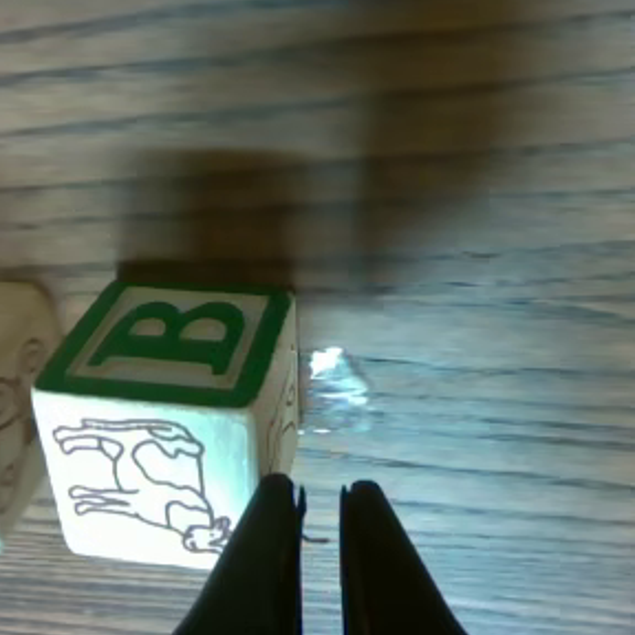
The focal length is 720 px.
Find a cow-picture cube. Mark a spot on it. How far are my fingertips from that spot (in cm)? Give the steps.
Where the fingertips would meet: pixel (340, 515), depth ≈ 9.5 cm
Cow-picture cube: pixel (168, 380), depth ≈ 9.7 cm
Ahead = object depth - fingertip depth = 9.7 - 9.5 = 0.2 cm
Right of the fingertips ≈ -2.3 cm
Down from the fingertips ≈ -1.8 cm
Straight-line distance = √(ahead² + right² + down²) = √(0.2² + (-2.3)² + (-1.8)²) = 2.9 cm
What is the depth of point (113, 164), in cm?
10.7
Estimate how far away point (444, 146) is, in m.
0.101
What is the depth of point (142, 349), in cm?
10.2
